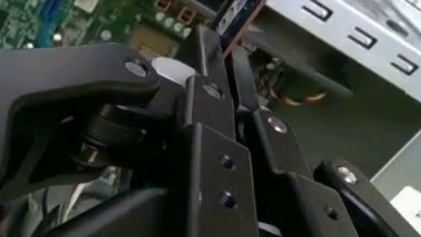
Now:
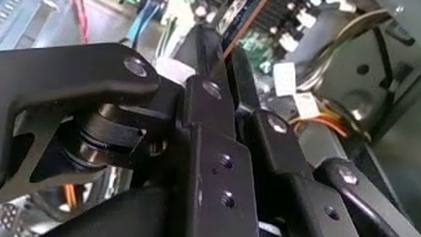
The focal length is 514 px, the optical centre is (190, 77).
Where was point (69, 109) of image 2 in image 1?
on the gripper
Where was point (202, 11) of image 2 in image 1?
hidden
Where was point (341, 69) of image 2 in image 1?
hidden
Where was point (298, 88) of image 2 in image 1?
hidden
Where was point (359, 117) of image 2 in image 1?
hidden
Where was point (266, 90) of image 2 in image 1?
hidden
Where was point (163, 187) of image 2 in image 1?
on the gripper
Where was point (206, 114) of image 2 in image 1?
on the gripper
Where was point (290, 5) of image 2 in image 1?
hidden
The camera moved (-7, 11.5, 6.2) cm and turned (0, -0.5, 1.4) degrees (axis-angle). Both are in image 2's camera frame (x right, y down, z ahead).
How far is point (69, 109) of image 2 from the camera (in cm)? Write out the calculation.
In image 1: it moves with the camera, so can't triangulate
Depth ≈ 9.4 cm
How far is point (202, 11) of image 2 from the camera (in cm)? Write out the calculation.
In image 1: hidden, so can't triangulate
Depth ≈ 34.6 cm
